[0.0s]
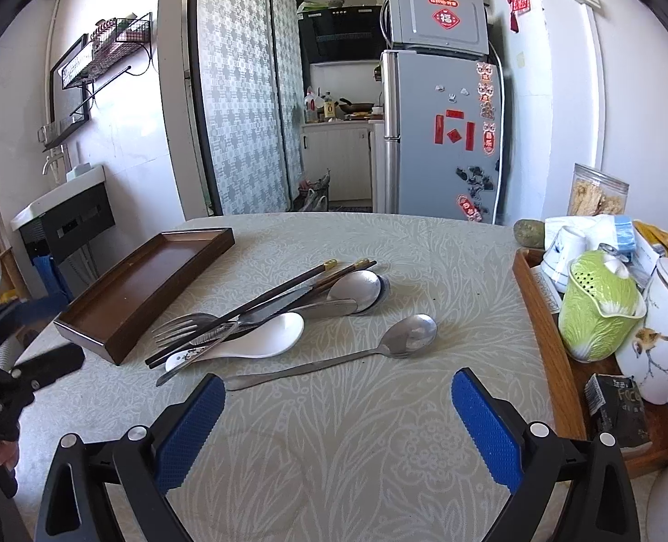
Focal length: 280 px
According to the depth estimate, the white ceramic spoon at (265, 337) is 23.1 centimeters from the camera.
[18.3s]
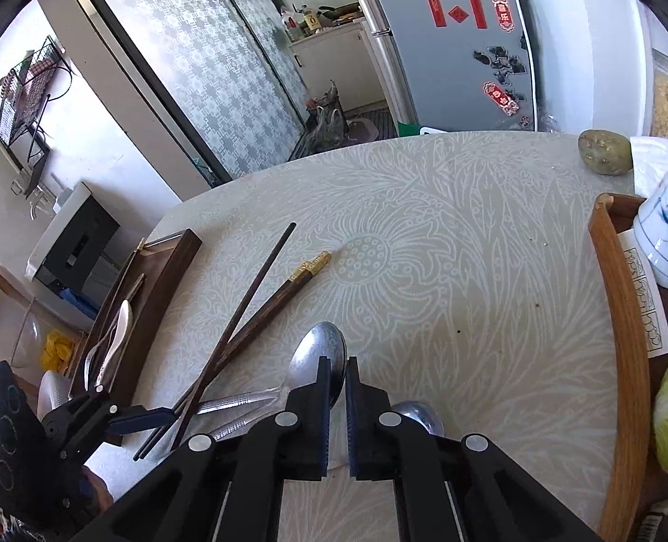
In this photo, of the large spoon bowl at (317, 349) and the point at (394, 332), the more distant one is the point at (394, 332).
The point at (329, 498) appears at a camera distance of 11.9 centimeters.
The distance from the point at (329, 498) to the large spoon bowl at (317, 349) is 9.0 centimeters.
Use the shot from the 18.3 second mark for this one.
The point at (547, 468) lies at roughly 8.4 centimeters from the camera.
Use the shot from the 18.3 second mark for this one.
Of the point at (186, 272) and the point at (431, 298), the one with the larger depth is the point at (186, 272).
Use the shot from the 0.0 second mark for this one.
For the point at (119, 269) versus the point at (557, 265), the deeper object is the point at (119, 269).
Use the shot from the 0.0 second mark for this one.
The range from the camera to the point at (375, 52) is 195.5 centimeters.
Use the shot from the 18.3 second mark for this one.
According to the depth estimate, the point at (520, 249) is 16.8 centimeters from the camera.
